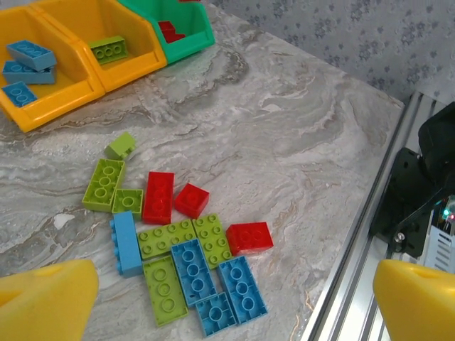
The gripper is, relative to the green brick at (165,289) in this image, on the right.
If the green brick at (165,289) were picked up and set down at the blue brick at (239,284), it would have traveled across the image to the right.
